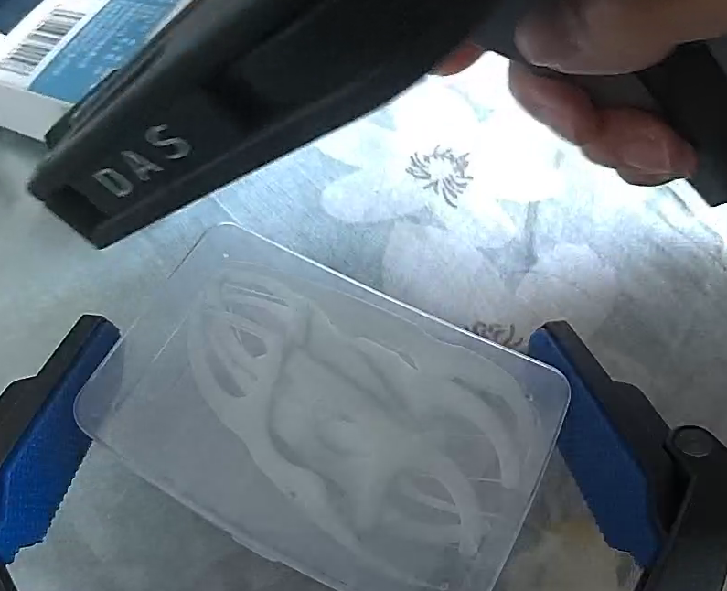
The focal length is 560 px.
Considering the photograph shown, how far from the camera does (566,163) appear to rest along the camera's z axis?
18.1cm

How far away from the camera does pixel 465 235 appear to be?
0.528ft

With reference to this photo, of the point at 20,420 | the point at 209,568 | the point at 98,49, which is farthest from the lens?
the point at 98,49

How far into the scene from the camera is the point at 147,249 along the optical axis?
148mm

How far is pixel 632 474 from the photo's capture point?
7.8cm

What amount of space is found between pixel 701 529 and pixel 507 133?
5.96 inches

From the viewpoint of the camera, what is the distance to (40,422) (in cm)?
7.9

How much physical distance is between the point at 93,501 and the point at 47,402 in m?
0.043

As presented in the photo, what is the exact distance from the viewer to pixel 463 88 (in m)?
0.194

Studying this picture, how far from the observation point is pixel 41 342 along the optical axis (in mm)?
131

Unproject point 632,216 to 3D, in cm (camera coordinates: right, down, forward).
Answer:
(9.0, -2.4, 17.2)

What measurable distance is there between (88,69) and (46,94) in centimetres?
1.5

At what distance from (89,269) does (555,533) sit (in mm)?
139

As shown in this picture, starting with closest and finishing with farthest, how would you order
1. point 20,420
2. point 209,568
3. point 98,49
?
1. point 20,420
2. point 209,568
3. point 98,49

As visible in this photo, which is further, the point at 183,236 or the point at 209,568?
the point at 183,236

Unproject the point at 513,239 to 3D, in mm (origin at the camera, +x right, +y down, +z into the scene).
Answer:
(45, -16, 162)

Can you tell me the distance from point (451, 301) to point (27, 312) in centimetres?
11.5

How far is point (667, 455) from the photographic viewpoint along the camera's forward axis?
0.078m

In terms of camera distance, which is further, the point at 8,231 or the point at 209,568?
the point at 8,231

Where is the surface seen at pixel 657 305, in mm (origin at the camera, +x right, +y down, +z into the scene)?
(90, 6, 156)

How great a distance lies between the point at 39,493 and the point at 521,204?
0.150 meters

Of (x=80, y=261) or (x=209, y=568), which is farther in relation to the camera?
(x=80, y=261)

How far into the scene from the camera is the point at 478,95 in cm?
19.3
